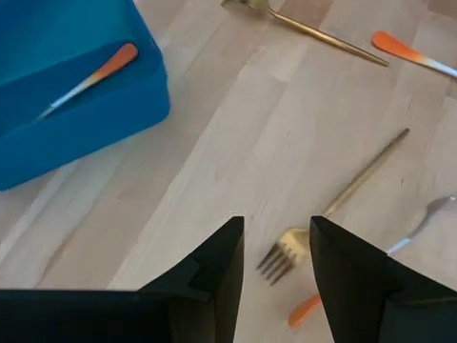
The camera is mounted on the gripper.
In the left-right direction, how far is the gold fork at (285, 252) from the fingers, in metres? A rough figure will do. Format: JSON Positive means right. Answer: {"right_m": 0.02}
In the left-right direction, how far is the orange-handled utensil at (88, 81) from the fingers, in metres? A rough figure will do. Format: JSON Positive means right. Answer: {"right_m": -0.16}
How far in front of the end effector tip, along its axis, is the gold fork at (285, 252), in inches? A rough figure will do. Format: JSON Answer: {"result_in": 4}
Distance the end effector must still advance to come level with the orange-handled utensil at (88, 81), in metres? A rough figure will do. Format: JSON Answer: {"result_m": 0.20}
